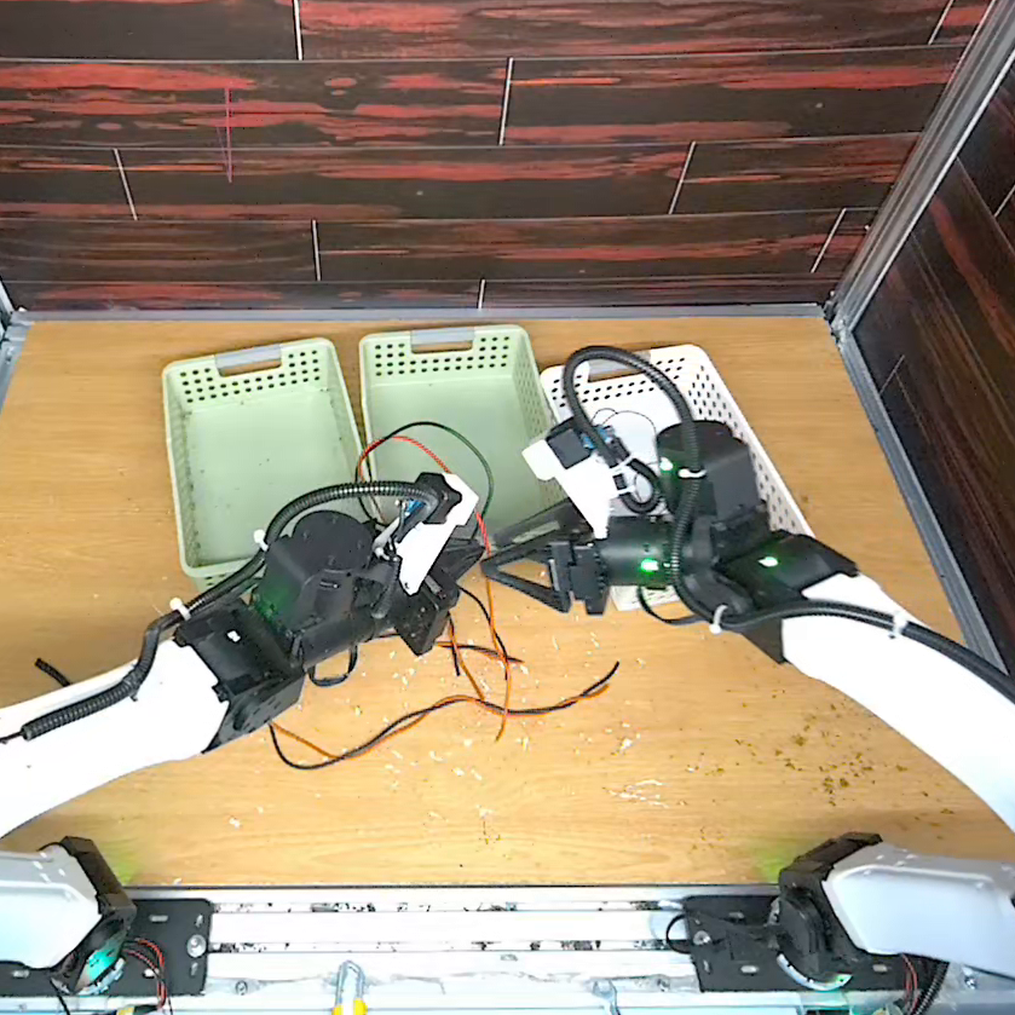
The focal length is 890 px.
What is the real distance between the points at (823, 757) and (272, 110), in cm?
87.0
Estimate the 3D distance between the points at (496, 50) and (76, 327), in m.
0.67
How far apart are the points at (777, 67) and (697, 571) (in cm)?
62.2
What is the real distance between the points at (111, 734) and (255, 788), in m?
0.38
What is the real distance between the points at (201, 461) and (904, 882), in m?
0.79
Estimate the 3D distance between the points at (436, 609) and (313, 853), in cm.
30.4
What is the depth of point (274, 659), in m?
0.64
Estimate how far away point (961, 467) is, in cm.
101.5
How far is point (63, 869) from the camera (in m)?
0.64
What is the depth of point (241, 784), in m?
0.84
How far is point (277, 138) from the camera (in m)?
1.02
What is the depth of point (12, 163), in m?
1.06
